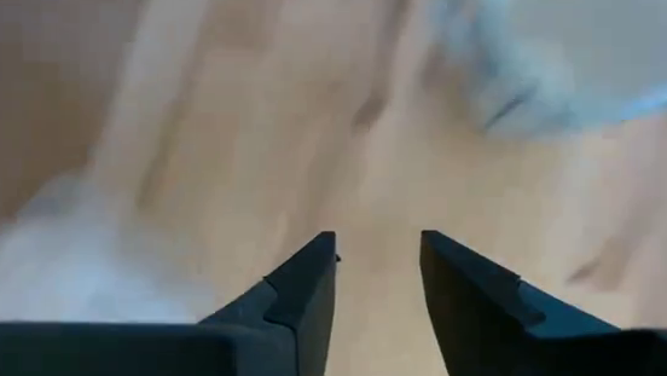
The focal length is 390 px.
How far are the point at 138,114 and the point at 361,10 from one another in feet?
0.550

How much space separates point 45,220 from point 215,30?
0.175 m

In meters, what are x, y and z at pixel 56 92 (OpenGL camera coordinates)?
(-0.193, 0.067, -0.270)

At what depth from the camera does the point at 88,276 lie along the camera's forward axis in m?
0.265

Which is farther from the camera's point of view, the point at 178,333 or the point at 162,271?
the point at 162,271

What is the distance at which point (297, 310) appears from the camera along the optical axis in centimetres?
6.7

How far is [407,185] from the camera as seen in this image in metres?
0.257

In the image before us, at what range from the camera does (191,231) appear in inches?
10.40

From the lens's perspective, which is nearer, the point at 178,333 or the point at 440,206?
the point at 178,333

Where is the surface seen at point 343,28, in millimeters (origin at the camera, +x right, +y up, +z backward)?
(7, 106, -259)

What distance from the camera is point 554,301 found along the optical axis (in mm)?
66

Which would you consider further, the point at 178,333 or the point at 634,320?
the point at 634,320

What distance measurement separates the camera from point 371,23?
25.8cm

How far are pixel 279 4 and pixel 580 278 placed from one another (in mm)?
268

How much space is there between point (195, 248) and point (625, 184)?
0.936 ft

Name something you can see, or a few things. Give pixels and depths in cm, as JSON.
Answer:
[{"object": "mug", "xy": [573, 38], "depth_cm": 24.4}]

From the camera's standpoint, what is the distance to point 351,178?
0.260m

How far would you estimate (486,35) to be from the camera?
25.3 cm
